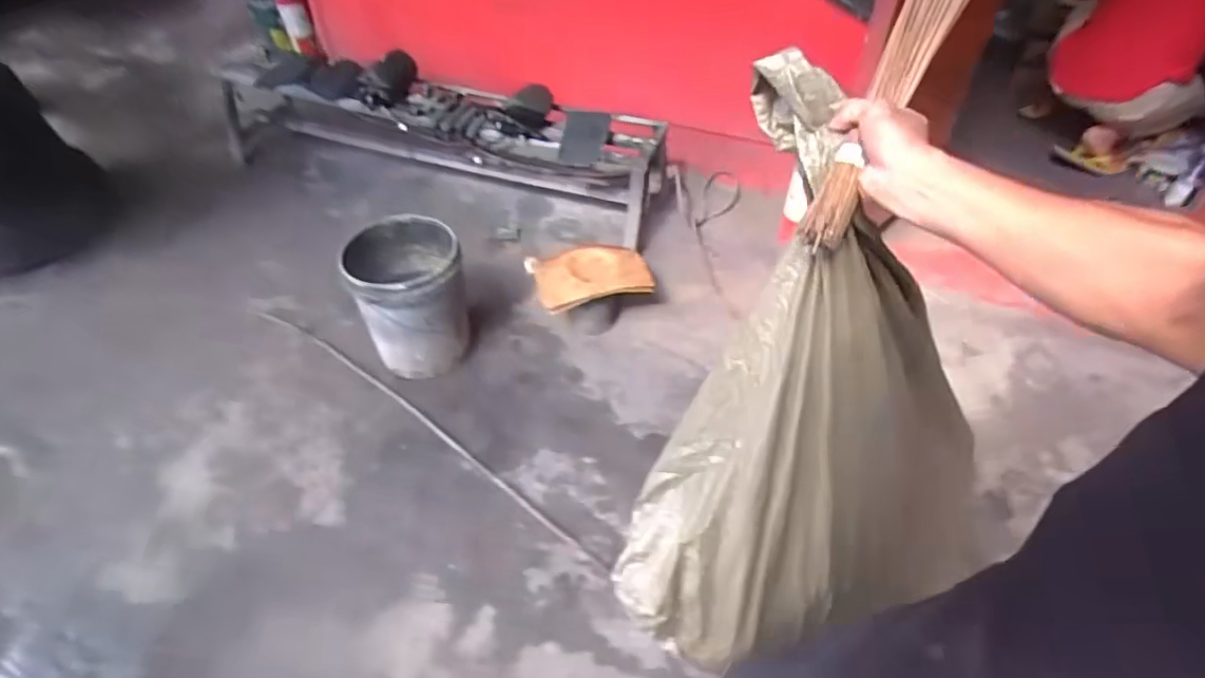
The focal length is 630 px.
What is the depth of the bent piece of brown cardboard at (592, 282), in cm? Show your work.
Edge pixels: (535, 288), (648, 264)
Real size ≈ 33.7 cm
Size in the image = √((648 − 535)² + (288 − 264)²) = 116 px
Distance from the camera = focal length × real size ÷ size in the image = 630 × 33.7 ÷ 116 = 183.0 cm
